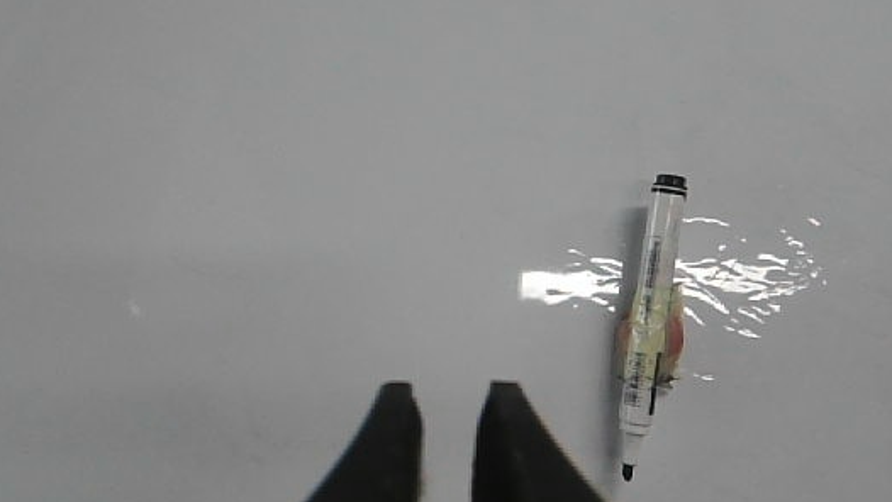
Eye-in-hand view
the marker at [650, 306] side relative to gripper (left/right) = Right.
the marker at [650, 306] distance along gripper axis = 0.23 m.
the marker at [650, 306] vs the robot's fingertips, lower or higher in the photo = Higher.
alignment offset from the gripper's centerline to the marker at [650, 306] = Right: 0.09 m / down: 0.10 m.
